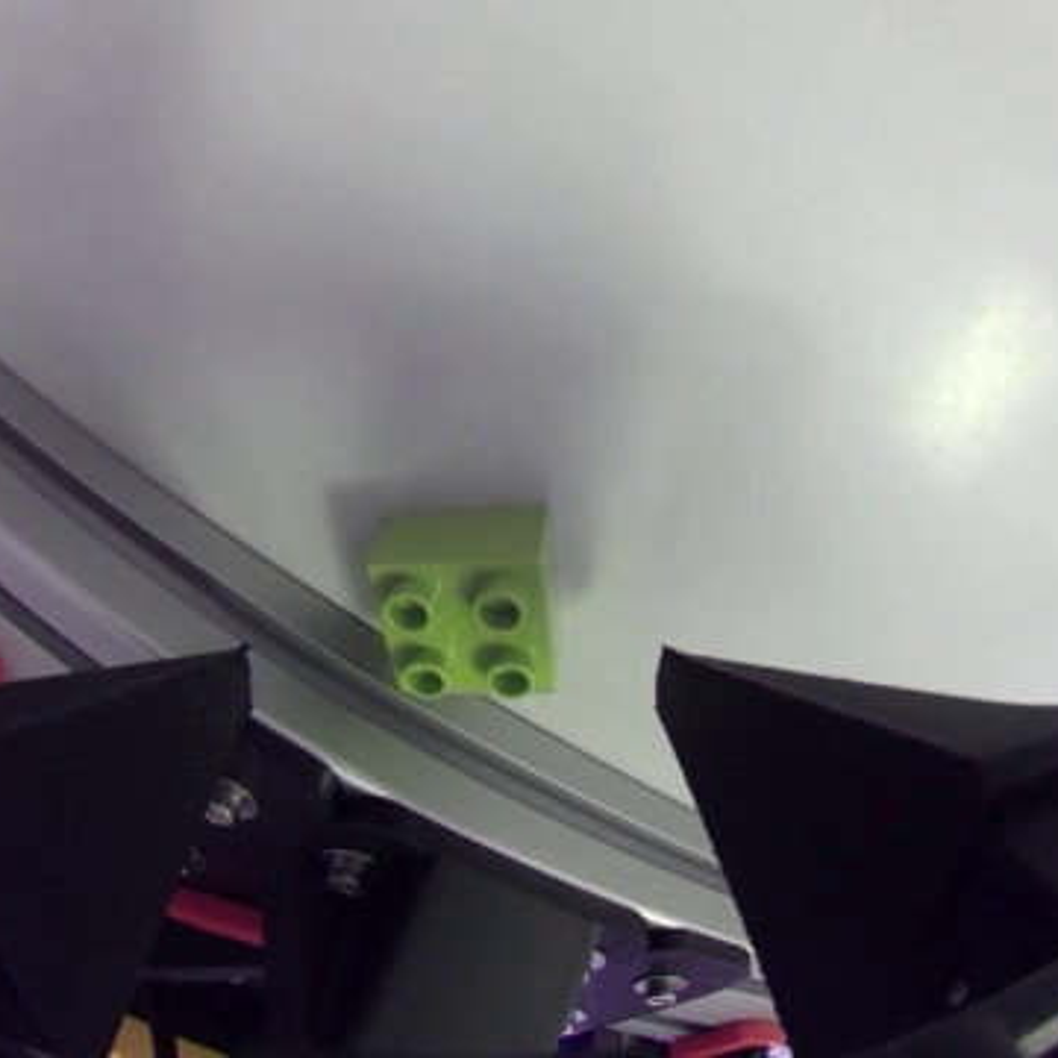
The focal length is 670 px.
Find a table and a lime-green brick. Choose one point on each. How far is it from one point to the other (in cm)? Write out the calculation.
Table: at (783, 295), depth ≈ 9.9 cm
Lime-green brick: at (465, 601), depth ≈ 11.4 cm
Offset in the image plane ≈ 7.4 cm
Depth offset = 11.4 - 9.9 = 1.5 cm
Distance = √(offset in the image plane² + depth offset²) = √(7.4² + 1.5²) = 7.6 cm
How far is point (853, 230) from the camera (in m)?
0.091
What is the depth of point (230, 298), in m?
0.117
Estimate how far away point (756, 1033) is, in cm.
15.5
